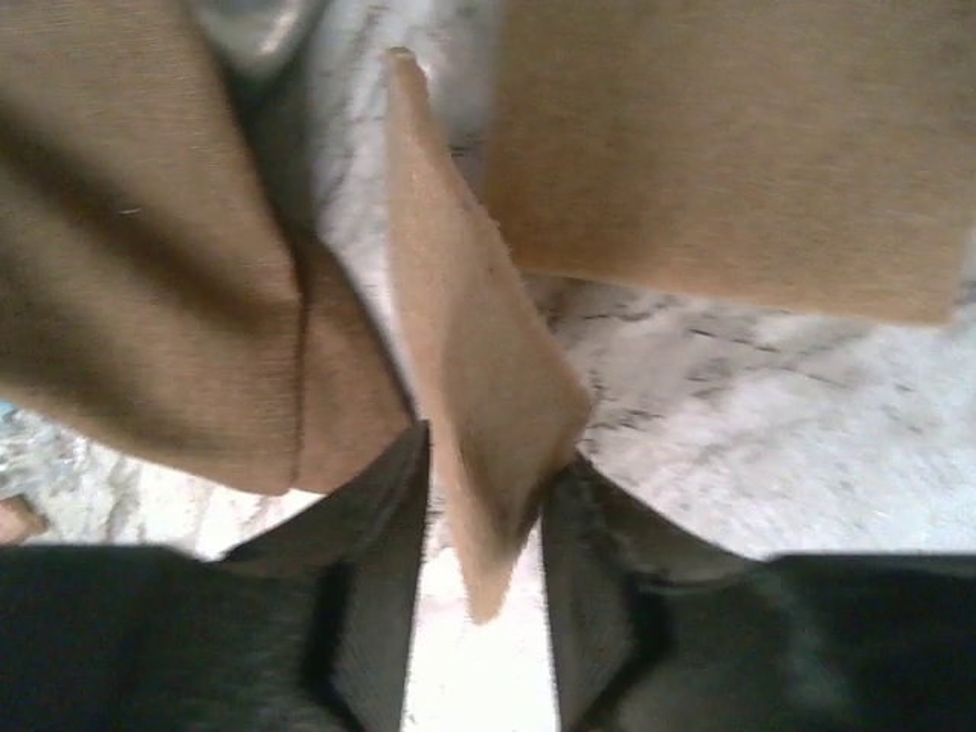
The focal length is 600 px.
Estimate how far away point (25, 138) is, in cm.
21.0
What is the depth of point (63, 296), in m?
0.205
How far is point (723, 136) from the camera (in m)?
0.178
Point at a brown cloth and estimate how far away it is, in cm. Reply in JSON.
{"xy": [199, 339], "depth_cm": 22.5}
